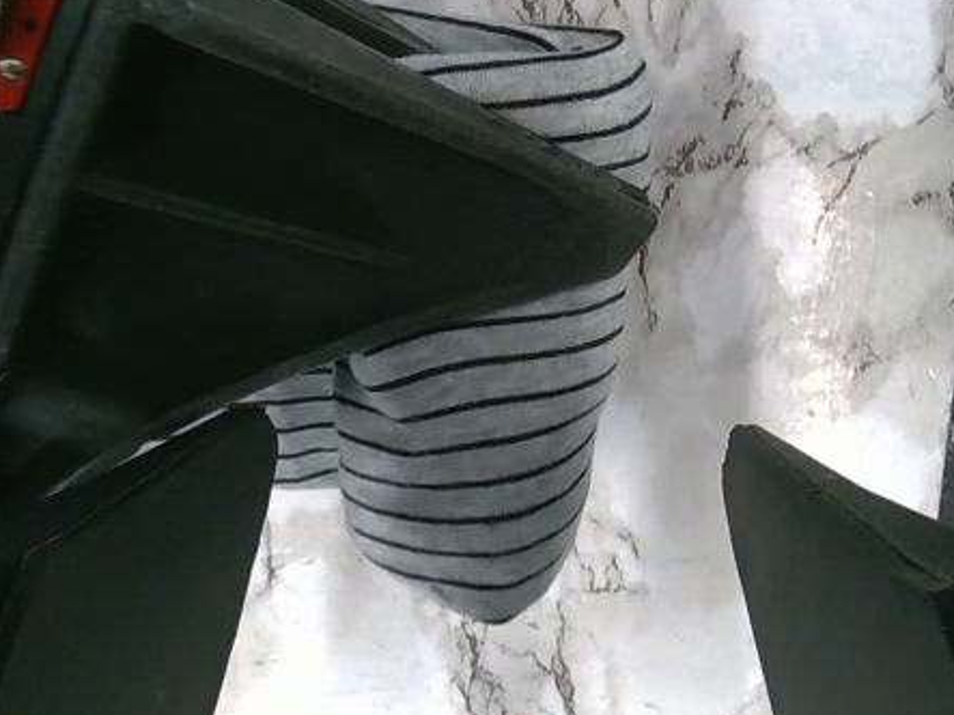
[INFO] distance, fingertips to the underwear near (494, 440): 1.7 centimetres
